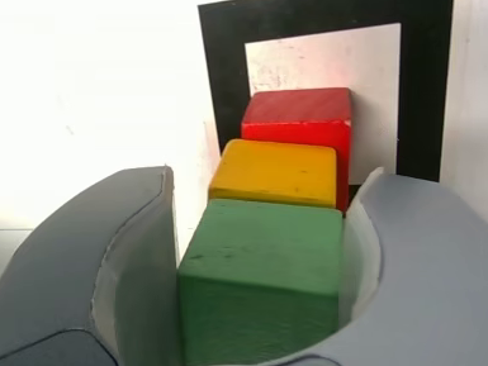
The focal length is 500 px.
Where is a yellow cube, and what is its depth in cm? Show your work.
Position in the image: (276, 175)
Opposite edges: (217, 168), (336, 177)
Span in the image = √((336 − 217)² + (177 − 168)²) = 119 px
True span ≈ 4.0 cm
Depth = focal length × true span / span in the image = 500 × 4.0 / 119 = 16.8 cm
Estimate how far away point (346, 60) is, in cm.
20.4
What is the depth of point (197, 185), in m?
0.255
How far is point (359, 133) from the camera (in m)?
0.219
